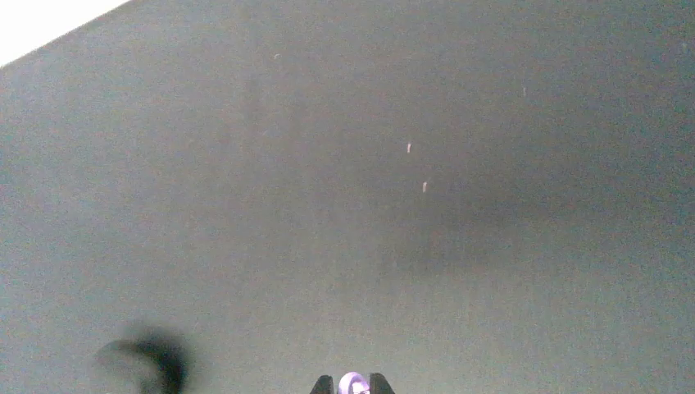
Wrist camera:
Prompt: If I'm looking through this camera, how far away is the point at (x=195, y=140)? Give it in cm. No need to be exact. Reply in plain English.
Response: Along the camera's viewing axis, the point at (x=195, y=140) is 26 cm out.

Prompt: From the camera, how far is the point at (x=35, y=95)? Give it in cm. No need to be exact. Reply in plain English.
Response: From where the picture was taken, the point at (x=35, y=95) is about 35 cm away.

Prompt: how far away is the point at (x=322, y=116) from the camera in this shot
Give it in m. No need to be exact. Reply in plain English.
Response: The estimated depth of the point at (x=322, y=116) from the camera is 0.22 m.

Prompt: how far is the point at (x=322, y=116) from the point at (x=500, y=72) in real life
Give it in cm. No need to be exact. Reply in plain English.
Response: The estimated distance from the point at (x=322, y=116) to the point at (x=500, y=72) is 10 cm.

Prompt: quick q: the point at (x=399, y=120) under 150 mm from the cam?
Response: no

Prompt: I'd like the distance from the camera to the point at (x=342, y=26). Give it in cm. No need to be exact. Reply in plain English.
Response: The point at (x=342, y=26) lies at roughly 23 cm from the camera.

